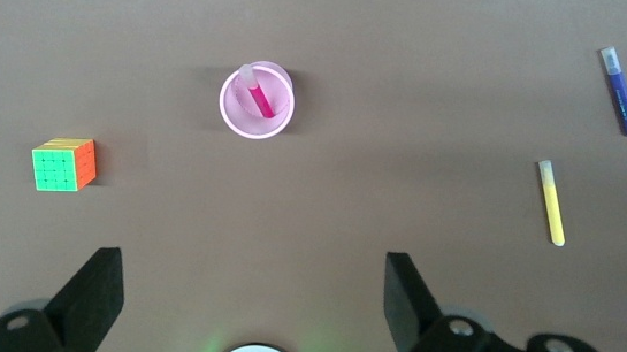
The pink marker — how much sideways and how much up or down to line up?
left 0.032 m / up 0.077 m
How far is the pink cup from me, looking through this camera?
0.597 m
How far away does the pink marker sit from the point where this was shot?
0.531 m
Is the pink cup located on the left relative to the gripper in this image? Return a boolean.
true
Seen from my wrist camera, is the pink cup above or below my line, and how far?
up 0.019 m
